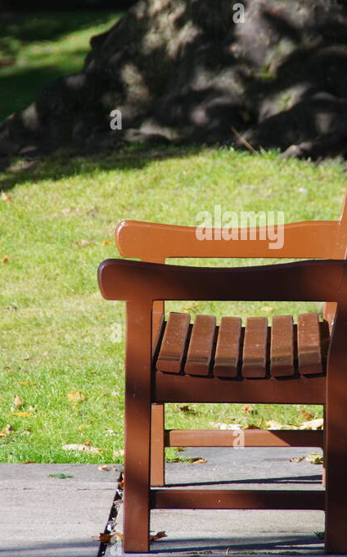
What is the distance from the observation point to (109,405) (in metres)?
11.7

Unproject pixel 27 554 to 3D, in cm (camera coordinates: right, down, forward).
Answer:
(-45, 85, 783)

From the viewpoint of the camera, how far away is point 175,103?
1817cm

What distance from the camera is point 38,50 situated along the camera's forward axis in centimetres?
2793

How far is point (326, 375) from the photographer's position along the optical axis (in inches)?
300

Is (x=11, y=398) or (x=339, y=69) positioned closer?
(x=11, y=398)

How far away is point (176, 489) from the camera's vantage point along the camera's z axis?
8.00 metres

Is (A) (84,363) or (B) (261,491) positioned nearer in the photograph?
(B) (261,491)

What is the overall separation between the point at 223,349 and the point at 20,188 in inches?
360

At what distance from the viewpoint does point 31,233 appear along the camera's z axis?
52.4 feet

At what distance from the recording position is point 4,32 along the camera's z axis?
29.2 meters

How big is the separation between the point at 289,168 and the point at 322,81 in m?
1.08

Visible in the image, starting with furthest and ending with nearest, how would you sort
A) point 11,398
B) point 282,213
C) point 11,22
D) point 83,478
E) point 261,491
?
point 11,22, point 282,213, point 11,398, point 83,478, point 261,491

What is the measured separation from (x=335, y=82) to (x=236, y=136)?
2.59ft

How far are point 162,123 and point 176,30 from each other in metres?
0.79

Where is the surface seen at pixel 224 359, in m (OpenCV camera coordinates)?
(0.16, 0.25, 7.79)

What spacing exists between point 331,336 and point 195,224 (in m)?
8.04

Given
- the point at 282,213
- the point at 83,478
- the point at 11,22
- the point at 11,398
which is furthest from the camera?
the point at 11,22

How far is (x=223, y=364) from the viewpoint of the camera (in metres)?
7.66

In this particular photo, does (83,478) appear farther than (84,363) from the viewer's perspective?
No

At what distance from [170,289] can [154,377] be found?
308 mm

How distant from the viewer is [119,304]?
14280 millimetres

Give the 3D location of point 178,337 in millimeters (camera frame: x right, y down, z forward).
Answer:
(17, 194, 8285)
